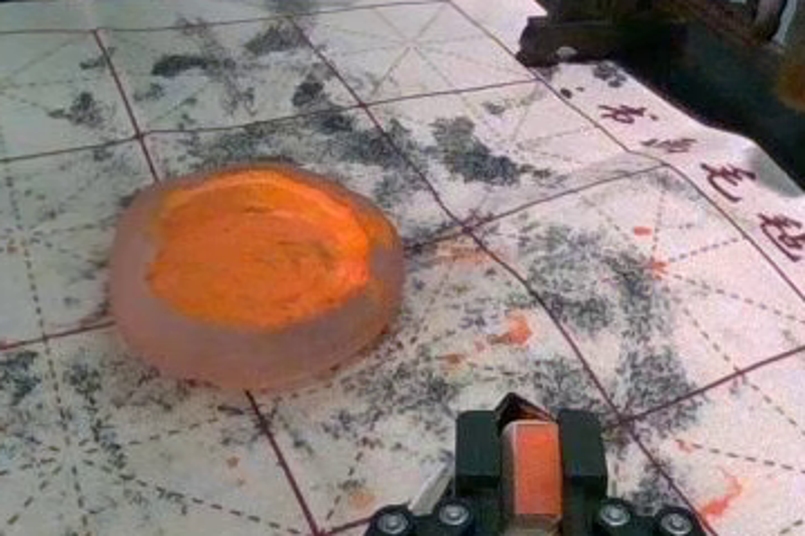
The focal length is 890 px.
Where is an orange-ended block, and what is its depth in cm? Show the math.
Pixel: (528, 440)
Opposite edges: (532, 420), (532, 528)
Apparent size = 528 − 420 = 108 px
True size ≈ 1.7 cm
Distance from the camera = focal length × true size ÷ apparent size = 890 × 1.7 ÷ 108 = 14.0 cm
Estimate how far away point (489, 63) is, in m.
0.458
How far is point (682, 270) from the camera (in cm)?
32.6
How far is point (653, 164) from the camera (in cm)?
38.1
